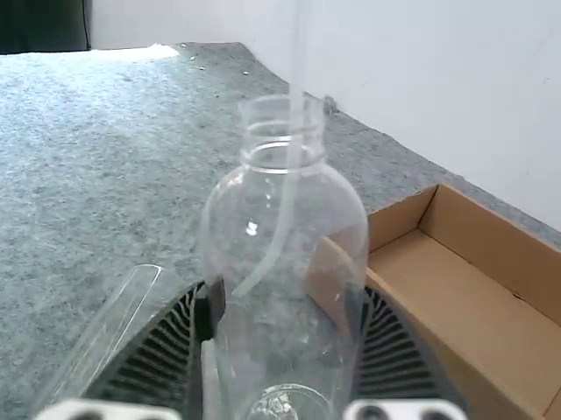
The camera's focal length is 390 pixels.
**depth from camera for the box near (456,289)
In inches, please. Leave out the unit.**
12.0

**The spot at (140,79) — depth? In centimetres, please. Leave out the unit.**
52.5

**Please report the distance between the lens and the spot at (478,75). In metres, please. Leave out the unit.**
0.436

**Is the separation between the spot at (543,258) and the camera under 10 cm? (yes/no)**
no

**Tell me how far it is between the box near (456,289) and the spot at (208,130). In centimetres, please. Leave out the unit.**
30.2

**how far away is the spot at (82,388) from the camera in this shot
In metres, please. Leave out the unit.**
0.199

